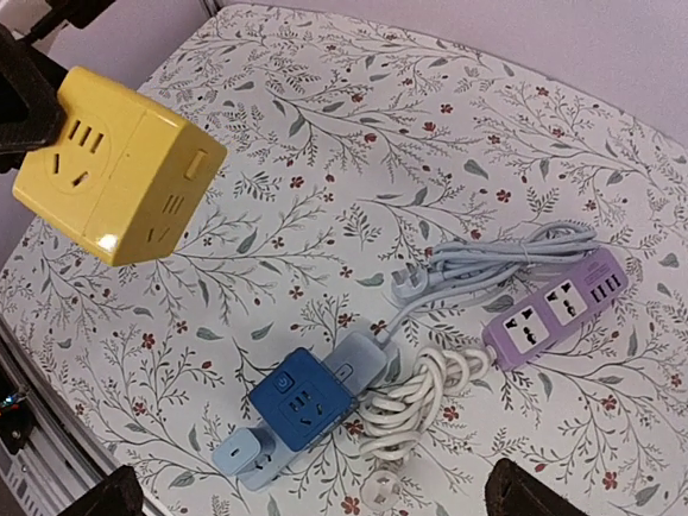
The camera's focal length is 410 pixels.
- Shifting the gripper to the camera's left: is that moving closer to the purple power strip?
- No.
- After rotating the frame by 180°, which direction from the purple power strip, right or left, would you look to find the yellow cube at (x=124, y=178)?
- Right.
